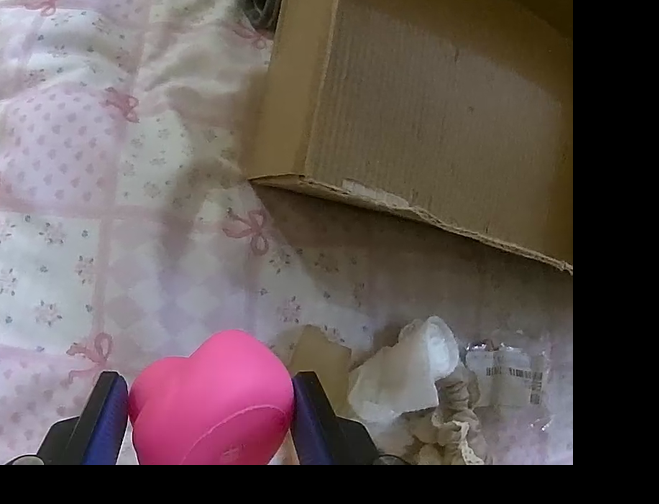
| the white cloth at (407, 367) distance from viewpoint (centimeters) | 16 |
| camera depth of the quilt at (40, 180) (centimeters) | 17 |
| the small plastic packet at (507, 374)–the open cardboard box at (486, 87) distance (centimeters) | 17 |
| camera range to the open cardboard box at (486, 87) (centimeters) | 25 |
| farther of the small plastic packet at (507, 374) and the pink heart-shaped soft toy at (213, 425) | small plastic packet |
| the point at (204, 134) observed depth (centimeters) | 21 |
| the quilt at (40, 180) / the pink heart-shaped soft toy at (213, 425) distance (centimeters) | 14 |
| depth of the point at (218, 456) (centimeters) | 9 |
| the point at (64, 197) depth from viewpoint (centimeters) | 17 |
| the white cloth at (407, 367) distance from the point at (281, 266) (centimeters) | 7 |
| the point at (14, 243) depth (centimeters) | 16 |
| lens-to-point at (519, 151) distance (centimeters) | 26 |
